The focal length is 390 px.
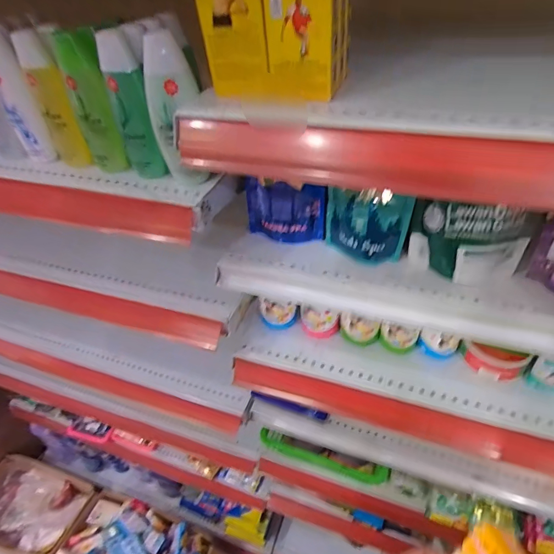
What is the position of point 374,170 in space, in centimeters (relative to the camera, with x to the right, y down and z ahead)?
(9.8, -10.7, 39.1)

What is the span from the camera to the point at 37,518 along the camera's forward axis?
1286mm

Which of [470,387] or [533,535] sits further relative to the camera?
[533,535]

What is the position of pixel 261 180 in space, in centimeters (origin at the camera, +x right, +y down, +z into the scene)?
(-1.7, -10.5, 42.5)

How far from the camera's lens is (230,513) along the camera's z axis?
1.15 metres

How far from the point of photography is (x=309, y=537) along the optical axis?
120.2 centimetres

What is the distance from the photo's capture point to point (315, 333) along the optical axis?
53.6 cm

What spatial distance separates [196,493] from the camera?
4.125 ft

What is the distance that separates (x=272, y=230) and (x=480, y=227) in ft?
0.73

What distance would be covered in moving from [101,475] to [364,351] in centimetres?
125.0

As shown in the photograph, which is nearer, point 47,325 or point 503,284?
point 503,284

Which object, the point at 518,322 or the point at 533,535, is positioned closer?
the point at 518,322

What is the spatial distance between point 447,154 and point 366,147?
77 mm

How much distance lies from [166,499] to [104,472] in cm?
23.4

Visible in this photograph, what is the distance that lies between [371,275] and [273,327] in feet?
0.66

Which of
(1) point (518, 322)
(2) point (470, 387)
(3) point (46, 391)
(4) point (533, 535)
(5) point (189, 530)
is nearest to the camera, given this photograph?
(1) point (518, 322)

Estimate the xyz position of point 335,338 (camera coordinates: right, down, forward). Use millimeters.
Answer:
(81, 85, 540)

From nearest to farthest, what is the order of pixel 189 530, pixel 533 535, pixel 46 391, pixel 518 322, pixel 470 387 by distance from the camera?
pixel 518 322
pixel 470 387
pixel 533 535
pixel 189 530
pixel 46 391

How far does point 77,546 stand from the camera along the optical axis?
1.13 meters

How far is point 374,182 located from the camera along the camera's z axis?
398mm

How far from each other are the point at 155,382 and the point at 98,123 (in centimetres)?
102.7

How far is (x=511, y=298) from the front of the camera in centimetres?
37.3

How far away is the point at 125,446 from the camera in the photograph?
43.62 inches
